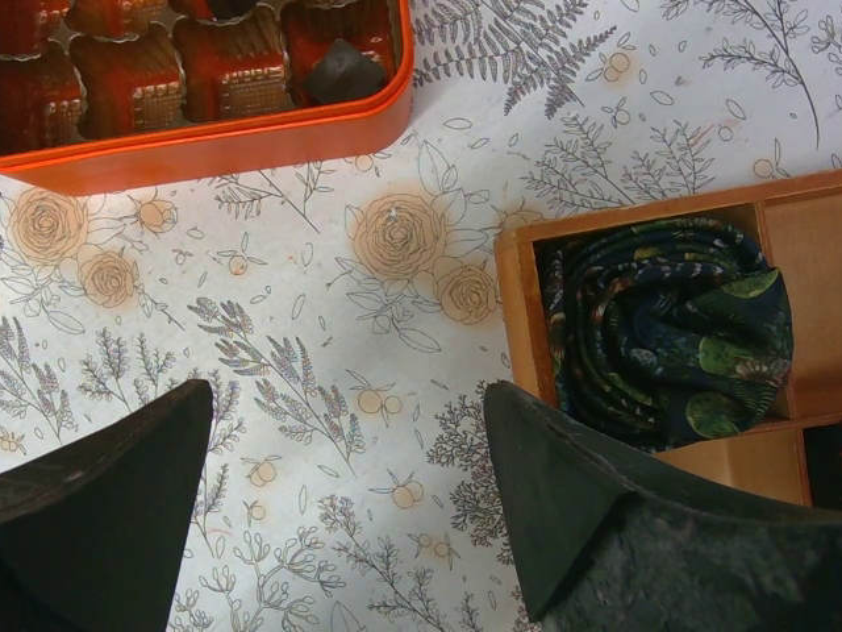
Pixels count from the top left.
Estimate the left/right move needed to align the gripper with the dark green patterned roll.
A: 111 millimetres left
B: 111 millimetres right
B: 111 millimetres right
How far do the arm's fingertips sit from the wooden compartment box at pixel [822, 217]?
A: 236 millimetres
B: 485 millimetres
C: 339 millimetres
A: 236 millimetres
the depth at the dark green patterned roll?
A: 22 millimetres
B: 46 millimetres
C: 199 millimetres
D: 95 millimetres
C: 199 millimetres
